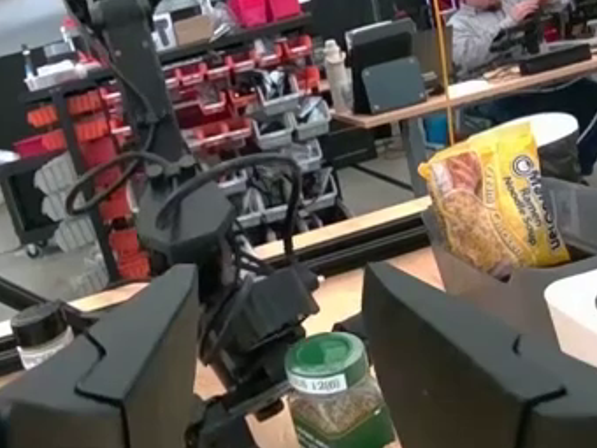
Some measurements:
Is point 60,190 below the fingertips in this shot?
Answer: No.
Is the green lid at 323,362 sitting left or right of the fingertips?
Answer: Right.
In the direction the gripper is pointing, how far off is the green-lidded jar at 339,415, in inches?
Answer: Approx. 5.5 inches.
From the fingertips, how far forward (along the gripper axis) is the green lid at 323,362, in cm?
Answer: Approx. 15.0 centimeters.
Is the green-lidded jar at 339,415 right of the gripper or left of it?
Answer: Right.
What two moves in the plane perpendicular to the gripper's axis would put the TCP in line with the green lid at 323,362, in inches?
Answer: Right 1.6 inches, down 5.3 inches.
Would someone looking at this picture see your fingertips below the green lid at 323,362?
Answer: No.
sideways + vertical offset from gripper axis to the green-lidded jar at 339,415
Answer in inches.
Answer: Right 1.9 inches, down 6.3 inches.
